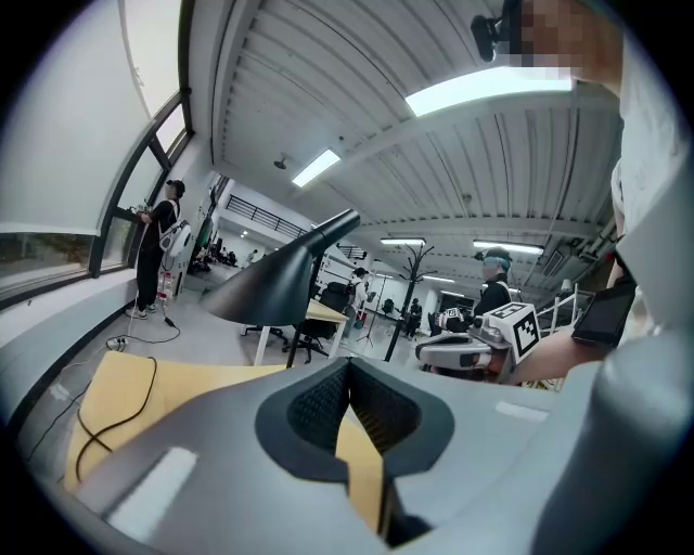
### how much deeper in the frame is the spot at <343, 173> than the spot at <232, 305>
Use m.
2.34

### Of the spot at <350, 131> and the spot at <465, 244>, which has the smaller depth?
spot at <350, 131>

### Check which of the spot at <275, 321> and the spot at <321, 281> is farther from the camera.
spot at <321, 281>

